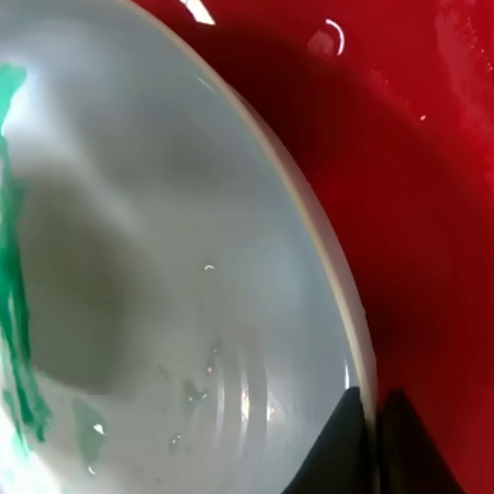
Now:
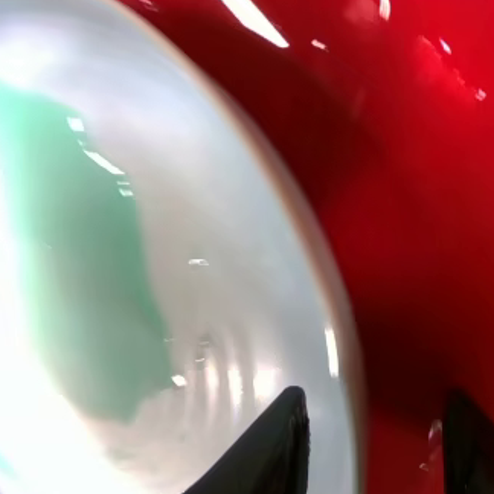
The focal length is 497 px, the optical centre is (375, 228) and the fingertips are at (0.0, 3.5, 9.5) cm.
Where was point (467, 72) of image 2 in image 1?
[411, 99]
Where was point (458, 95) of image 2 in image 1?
[406, 117]
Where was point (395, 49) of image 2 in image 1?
[352, 79]
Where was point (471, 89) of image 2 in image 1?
[416, 113]
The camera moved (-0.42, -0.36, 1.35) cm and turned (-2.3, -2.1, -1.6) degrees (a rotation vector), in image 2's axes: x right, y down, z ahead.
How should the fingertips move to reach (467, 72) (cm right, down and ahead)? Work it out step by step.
Match in image 1: (411, 99)
Lens distortion: small
Corrected for the turn = (411, 99) rotated by (2.3, 2.1, 1.6) degrees = (434, 78)
Disparity in x = 434 - 467 = -33 px
Pixels from centre = 434 - 375 = 59 px
Depth = (focal length * move right - pixels from centre * move ahead) / disparity = (497 * (-0.42) - 59 * 1.35) / (-33) = (-208.74 - 79.65) / (-33) = -288.39 / (-33) = 8.7 cm
Right of the camera = (x - centre x) * depth / focal length = (467 - 375) * 8.7 / 497 = 1.6 cm
Down from the camera = (y - centre y) * depth / focal length = (72 - 228) * 8.7 / 497 = -2.7 cm
Offset = (right, down, depth) - fingertips = (1.6, -2.7, 8.7) - (0.0, 3.5, 9.5) = (1.6, -6.2, -0.8) cm
Between the fingers? no
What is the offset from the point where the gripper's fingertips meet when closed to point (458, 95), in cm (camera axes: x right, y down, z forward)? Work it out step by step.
Match in image 1: (406, 117)
Lens distortion: small
Corrected for the turn = (406, 117) rotated by (2.3, 2.1, 1.6) degrees = (428, 97)
Disparity in x = 428 - 458 = -30 px
Pixels from centre = 428 - 375 = 53 px
Depth = (focal length * move right - pixels from centre * move ahead) / disparity = (497 * (-0.42) - 53 * 1.35) / (-30) = (-208.74 - 71.55) / (-30) = -280.29 / (-30) = 9.3 cm
Right of the camera = (x - centre x) * depth / focal length = (458 - 375) * 9.3 / 497 = 1.6 cm
Down from the camera = (y - centre y) * depth / focal length = (95 - 228) * 9.3 / 497 = -2.5 cm
Offset = (right, down, depth) - fingertips = (1.6, -2.5, 9.3) - (0.0, 3.5, 9.5) = (1.6, -6.0, -0.2) cm
Between the fingers? no
